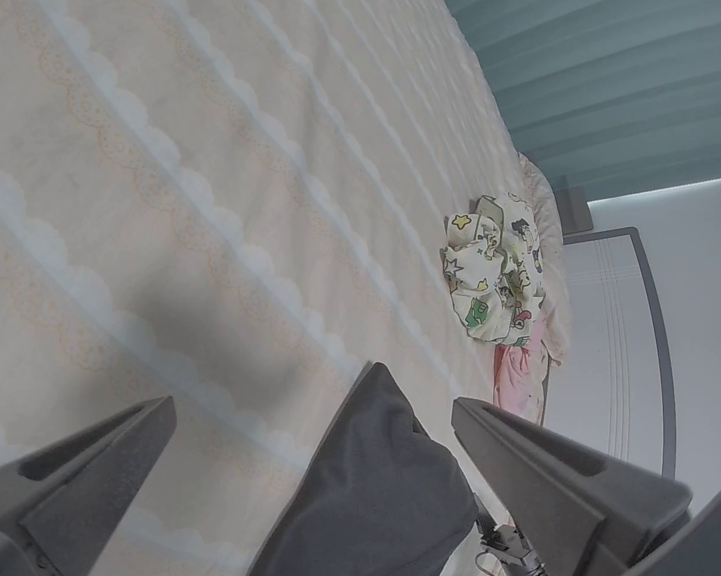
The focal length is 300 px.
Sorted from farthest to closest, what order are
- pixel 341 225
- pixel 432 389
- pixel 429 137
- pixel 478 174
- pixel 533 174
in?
1. pixel 533 174
2. pixel 478 174
3. pixel 429 137
4. pixel 432 389
5. pixel 341 225

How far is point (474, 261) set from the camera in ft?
1.144

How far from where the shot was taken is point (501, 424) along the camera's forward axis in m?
0.076

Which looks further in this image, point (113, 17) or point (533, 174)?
point (533, 174)

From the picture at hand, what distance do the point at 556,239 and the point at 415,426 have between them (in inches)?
36.82

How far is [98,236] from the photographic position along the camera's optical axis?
103 mm

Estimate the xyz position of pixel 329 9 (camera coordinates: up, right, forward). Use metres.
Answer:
(0.300, -0.023, 0.247)

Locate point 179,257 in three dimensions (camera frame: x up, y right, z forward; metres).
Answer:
(0.014, -0.090, 0.134)

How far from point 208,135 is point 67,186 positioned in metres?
0.084

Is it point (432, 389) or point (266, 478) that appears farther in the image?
point (432, 389)

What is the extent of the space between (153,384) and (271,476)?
0.318 ft

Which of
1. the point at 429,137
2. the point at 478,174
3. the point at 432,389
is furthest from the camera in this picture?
the point at 478,174

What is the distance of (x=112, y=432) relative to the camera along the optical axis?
61 mm

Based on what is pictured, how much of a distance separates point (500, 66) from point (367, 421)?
156.9 cm

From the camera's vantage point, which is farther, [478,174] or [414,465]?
[478,174]

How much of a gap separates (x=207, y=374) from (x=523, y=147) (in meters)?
1.778

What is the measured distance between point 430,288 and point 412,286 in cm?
3.9

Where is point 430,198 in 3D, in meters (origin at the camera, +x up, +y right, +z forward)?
(0.109, 0.089, 0.366)

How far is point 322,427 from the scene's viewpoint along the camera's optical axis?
0.204 m

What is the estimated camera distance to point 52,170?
0.084 metres

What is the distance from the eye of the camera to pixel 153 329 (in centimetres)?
12.2

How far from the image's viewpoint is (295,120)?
0.200 metres

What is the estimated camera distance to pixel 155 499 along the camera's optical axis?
11.2 cm
